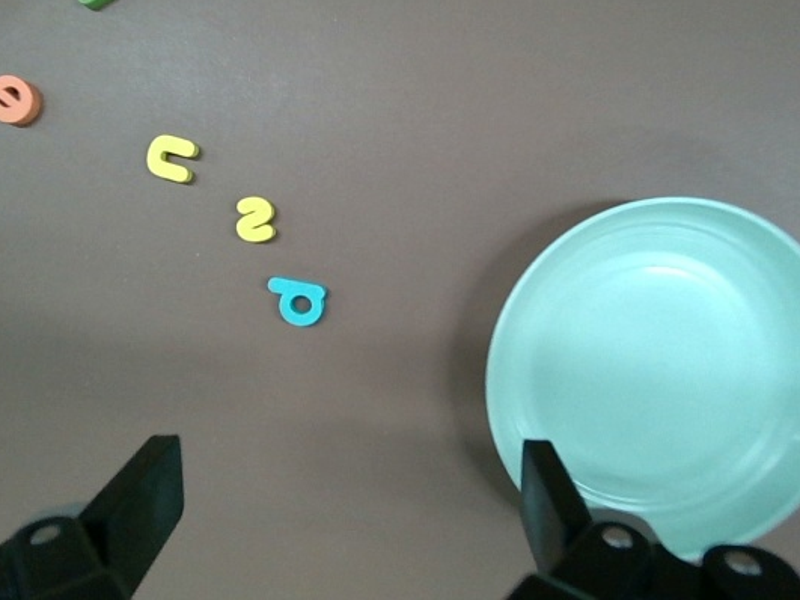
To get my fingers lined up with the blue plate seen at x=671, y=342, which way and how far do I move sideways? 6.6 inches to the right
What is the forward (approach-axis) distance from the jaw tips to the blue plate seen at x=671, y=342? approx. 6.4 inches
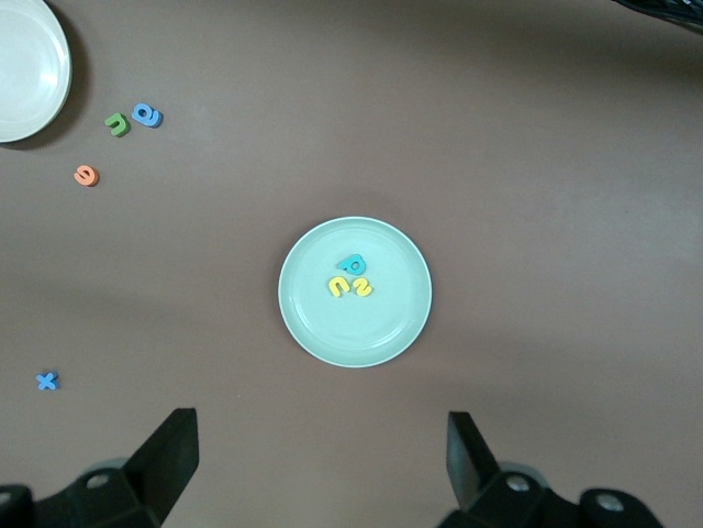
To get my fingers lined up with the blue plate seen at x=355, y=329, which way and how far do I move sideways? 0.6 inches to the right
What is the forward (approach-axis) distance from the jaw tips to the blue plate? approx. 16.0 inches
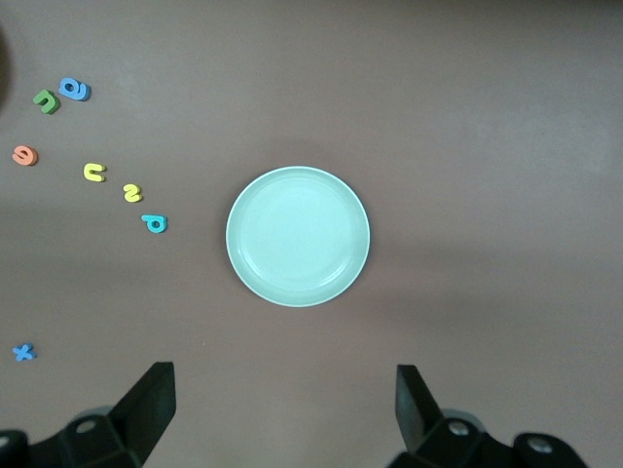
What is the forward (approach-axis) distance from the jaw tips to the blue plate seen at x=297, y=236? approx. 14.9 inches
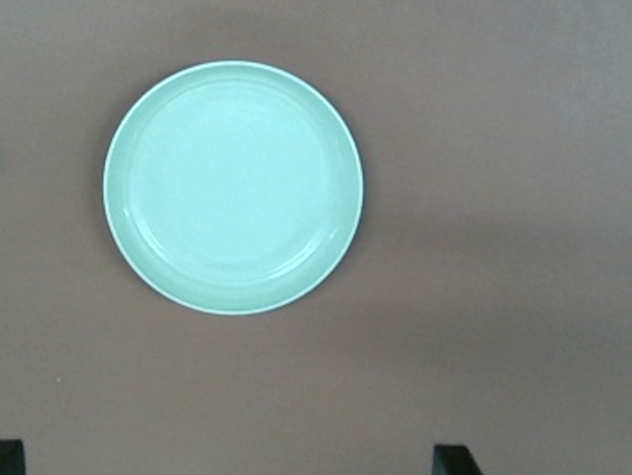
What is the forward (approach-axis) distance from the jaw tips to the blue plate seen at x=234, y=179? approx. 15.4 inches
